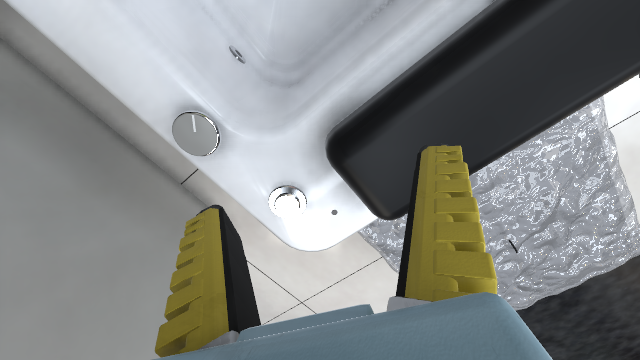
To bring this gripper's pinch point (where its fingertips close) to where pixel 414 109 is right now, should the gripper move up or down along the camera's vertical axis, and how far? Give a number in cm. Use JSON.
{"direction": "up", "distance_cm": 6.8}

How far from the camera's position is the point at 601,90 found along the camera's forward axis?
20.1cm

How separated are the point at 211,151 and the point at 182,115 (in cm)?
4.3

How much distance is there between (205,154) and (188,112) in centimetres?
4.4

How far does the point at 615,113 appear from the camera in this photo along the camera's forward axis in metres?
0.661

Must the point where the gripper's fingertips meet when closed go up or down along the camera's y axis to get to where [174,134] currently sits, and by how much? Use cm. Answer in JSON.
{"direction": "up", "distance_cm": 5.6}

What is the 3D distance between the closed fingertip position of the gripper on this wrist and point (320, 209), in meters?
0.180

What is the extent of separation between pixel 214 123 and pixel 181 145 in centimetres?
4.4

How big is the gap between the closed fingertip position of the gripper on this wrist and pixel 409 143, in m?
0.116

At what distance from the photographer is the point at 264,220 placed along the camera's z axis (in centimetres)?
32.4

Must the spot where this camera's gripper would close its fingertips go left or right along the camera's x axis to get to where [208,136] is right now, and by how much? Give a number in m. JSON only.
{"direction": "left", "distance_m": 0.114}

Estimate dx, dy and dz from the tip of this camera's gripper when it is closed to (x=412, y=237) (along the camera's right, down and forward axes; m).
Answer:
(0.028, 0.008, -0.063)

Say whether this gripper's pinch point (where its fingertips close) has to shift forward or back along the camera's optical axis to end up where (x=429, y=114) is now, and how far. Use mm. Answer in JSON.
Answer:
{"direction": "forward", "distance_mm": 65}

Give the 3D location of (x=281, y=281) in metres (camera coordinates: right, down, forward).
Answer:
(-0.142, 0.376, 0.925)

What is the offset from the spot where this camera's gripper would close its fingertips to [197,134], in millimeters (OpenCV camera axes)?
(-125, -56, 112)

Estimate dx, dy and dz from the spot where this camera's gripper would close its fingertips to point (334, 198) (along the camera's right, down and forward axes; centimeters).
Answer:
(1.7, 1.3, 17.1)

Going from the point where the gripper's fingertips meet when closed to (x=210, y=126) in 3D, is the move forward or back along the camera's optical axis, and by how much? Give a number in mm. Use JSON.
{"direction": "forward", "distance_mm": 109}

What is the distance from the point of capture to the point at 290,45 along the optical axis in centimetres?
44.8

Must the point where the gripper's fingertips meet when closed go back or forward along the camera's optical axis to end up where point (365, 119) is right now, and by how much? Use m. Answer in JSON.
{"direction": "forward", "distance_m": 0.076}

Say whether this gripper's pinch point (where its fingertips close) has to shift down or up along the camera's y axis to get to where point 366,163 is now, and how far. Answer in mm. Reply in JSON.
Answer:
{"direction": "up", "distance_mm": 25}
